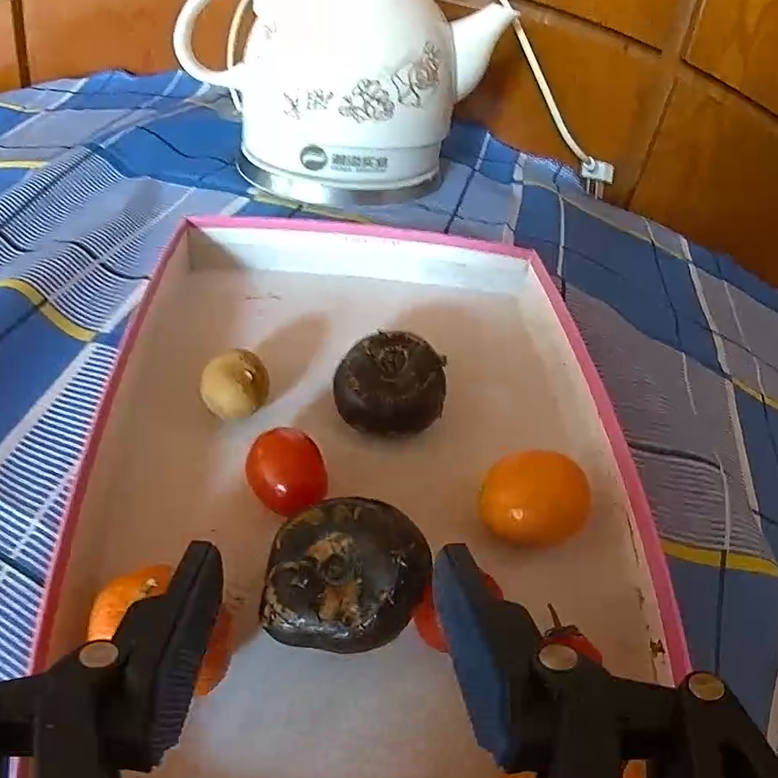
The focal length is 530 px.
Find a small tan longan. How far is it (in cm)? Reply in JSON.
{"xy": [235, 382], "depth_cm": 18.7}
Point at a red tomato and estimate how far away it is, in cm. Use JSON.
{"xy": [286, 471], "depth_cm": 16.5}
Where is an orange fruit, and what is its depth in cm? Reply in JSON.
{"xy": [535, 510], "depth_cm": 15.9}
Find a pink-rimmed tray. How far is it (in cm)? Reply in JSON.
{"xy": [566, 398], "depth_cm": 21.6}
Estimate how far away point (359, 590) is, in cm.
13.3
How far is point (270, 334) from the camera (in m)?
0.237
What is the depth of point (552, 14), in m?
0.333
